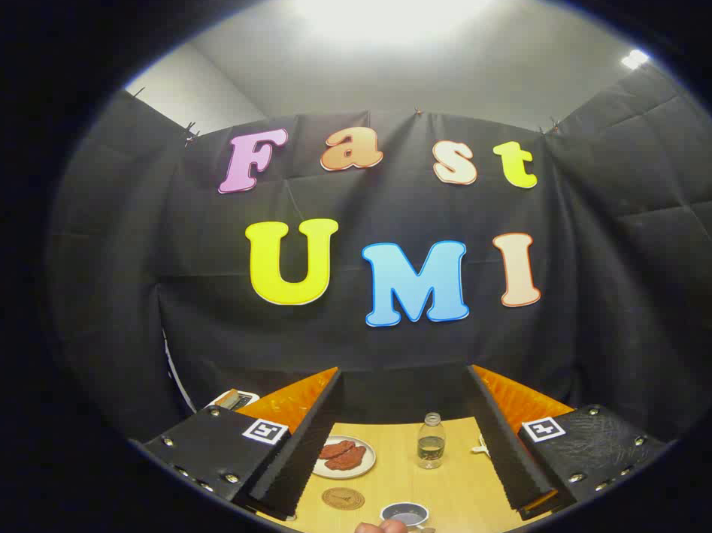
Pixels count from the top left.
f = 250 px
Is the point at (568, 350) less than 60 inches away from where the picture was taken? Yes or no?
Yes.
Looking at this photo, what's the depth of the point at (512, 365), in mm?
Roughly 684 millimeters.
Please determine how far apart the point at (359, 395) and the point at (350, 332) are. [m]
Roughly 0.254 meters.
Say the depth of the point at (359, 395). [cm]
Roughly 71.2 centimeters.
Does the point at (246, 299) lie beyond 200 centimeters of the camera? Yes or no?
No.
